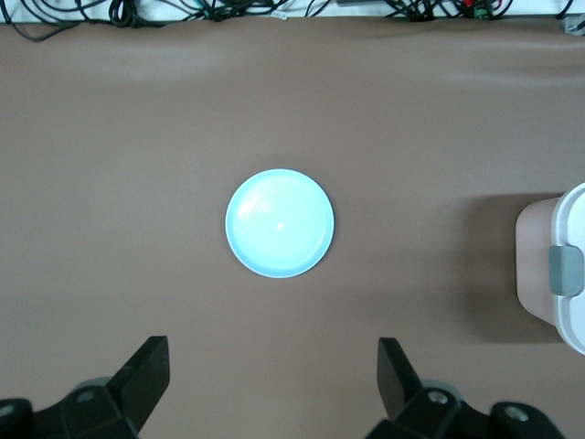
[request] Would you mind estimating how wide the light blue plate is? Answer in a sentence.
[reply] The span of the light blue plate from edge to edge is 19 centimeters.
